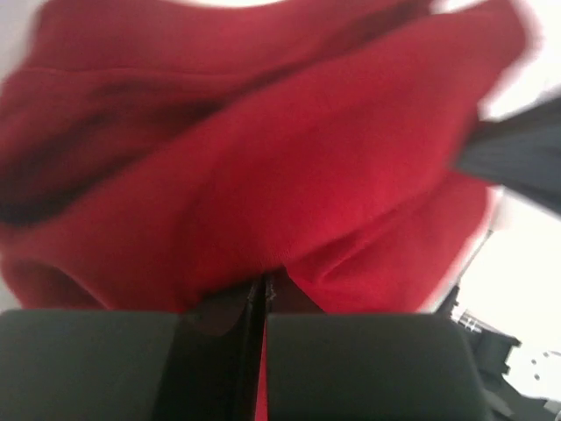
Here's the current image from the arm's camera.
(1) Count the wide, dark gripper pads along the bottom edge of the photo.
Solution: There are two wide, dark pads along the bottom edge.
(2) The surface at (216, 84) and the surface at (515, 118): which of them is farther from the lens?
Solution: the surface at (515, 118)
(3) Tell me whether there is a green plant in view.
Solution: No, there is no green plant in view.
(4) depth of the crimson t-shirt near (289, 175)
Solution: 120 mm
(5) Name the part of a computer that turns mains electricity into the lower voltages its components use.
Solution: The power supply unit
(6) Which of the surface at (539, 277) and the surface at (464, 167) is at the front, depth-wise?
Solution: the surface at (464, 167)
(7) From where the camera stands, is the surface at (302, 71) or the surface at (534, 367) closer?
Solution: the surface at (302, 71)
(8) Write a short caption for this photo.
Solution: A gripper's dark jaws close on a piece of crumpled fabric above a pale surface.
